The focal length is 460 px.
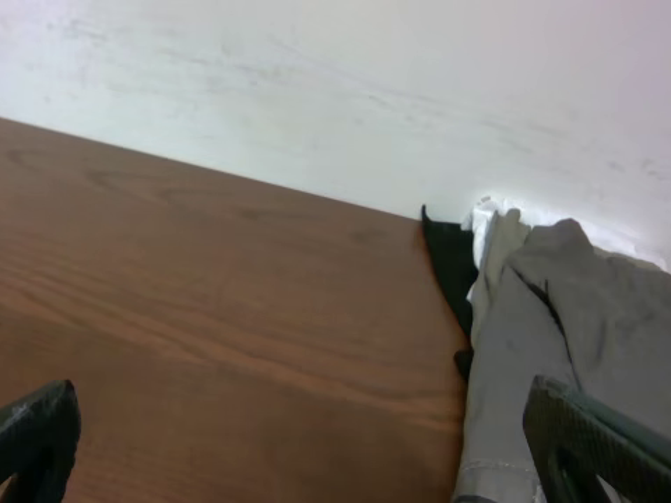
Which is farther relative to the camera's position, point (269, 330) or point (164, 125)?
point (164, 125)

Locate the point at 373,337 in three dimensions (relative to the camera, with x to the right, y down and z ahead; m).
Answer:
(0.032, 0.073, 0.390)

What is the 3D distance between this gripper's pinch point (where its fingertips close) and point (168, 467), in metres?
0.197

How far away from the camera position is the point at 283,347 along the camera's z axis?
0.354 metres

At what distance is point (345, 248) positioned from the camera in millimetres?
516

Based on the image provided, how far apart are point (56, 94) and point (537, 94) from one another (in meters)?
0.619

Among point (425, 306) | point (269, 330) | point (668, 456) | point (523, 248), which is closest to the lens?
point (668, 456)

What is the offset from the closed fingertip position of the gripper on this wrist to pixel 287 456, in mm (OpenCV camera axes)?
(-22, 90, 180)

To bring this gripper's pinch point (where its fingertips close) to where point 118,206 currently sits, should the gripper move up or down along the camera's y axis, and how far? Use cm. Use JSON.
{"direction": "up", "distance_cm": 8.4}

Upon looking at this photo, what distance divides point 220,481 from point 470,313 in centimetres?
28.2

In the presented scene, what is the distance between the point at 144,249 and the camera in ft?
1.390

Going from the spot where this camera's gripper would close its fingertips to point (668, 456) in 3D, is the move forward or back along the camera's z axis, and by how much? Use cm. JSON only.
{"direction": "back", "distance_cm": 2.7}

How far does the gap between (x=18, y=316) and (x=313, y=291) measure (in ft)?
0.792

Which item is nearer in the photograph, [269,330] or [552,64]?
[269,330]

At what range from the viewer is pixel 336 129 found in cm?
57.5

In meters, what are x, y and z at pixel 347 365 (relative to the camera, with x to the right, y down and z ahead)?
(0.008, 0.088, 0.354)

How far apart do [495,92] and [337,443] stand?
0.433 m

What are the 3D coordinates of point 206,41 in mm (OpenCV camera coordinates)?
(-159, -258, 541)

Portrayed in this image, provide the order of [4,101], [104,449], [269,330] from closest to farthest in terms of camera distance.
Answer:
[104,449]
[269,330]
[4,101]

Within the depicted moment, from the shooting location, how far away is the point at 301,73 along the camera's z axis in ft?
1.800

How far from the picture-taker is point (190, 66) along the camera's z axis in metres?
0.558

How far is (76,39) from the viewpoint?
21.93 inches

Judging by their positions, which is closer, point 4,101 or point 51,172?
point 51,172

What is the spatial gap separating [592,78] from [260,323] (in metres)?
0.451

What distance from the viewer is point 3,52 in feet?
1.888

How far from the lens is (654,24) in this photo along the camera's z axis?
0.493 meters

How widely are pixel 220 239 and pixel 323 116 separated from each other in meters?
0.214
